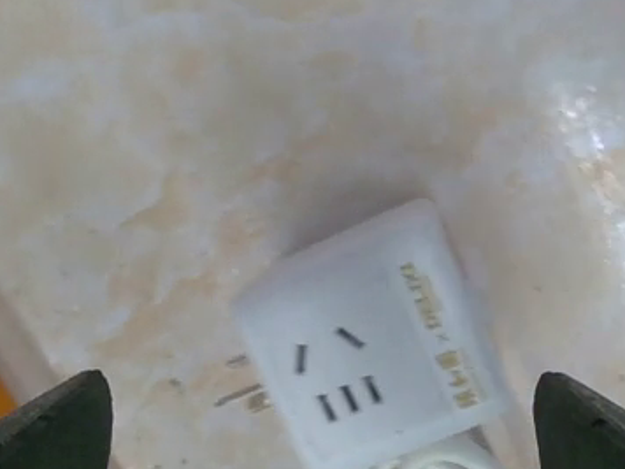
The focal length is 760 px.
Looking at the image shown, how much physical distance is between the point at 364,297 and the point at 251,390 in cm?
8.5

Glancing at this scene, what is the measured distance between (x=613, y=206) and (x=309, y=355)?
10.7 cm

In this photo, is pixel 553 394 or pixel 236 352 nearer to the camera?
pixel 553 394

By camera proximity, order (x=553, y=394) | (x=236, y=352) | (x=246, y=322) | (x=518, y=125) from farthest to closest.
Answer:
1. (x=236, y=352)
2. (x=518, y=125)
3. (x=246, y=322)
4. (x=553, y=394)

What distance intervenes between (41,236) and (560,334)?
175 mm

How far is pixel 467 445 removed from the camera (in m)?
0.208

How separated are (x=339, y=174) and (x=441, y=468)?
94mm

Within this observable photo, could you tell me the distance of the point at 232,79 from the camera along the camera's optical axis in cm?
24.3

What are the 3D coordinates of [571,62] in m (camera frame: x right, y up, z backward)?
(0.077, 0.051, -0.226)

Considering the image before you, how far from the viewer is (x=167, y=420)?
262mm

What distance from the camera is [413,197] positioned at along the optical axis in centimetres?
23.8

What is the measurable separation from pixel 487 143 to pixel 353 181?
0.043m

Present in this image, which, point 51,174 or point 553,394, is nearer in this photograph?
point 553,394

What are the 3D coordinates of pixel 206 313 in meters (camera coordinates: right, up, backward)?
(-0.035, -0.027, -0.255)

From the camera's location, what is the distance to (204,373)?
10.14 inches

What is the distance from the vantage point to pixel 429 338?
185mm

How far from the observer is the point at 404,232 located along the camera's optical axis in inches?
7.33

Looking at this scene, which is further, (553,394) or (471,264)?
(471,264)

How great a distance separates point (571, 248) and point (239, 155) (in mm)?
108

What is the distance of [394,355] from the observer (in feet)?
0.612

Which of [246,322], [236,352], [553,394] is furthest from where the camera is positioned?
[236,352]

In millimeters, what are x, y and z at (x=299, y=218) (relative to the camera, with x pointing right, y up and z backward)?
(-4, 5, -245)

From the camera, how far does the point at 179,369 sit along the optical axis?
0.259m
